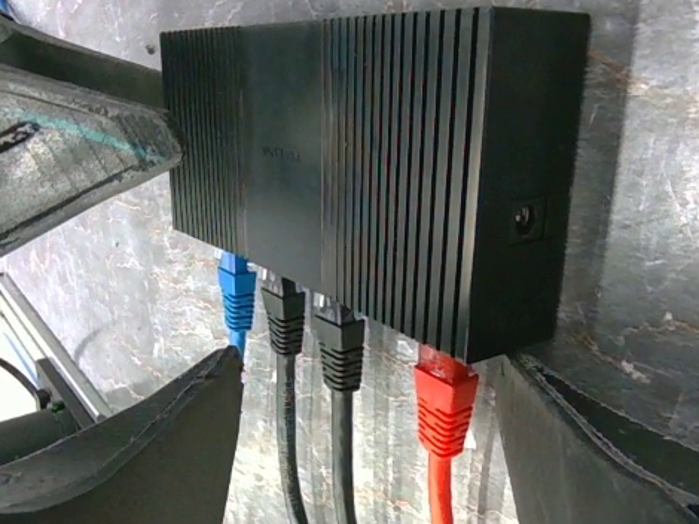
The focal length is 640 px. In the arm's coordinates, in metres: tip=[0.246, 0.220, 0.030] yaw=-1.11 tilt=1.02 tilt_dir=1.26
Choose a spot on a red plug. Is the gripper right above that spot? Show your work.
Red plug: pixel (443, 401)
Going straight down, the gripper lands at: (413, 347)
Offset right in the image ≈ 0.011 m
Offset up in the image ≈ -0.011 m
Image right, in the arm's axes = (cos(yaw), sin(yaw)) = (cos(-1.11), sin(-1.11)) = (0.445, -0.896)
Image up, in the arm's axes = (-sin(yaw), cos(yaw)) = (0.896, 0.445)
Move = offset right × image right + offset up × image up = 0.011 × (0.445, -0.896) + (-0.011) × (0.896, 0.445) = (-0.005, -0.015) m
Target = tip + move = (0.246, 0.220) + (-0.005, -0.015) = (0.241, 0.205) m
Length of the move = √((-0.005)² + (-0.015)²) = 0.016 m
Lined up (within 0.02 m)? 0.016 < 0.02, so yes
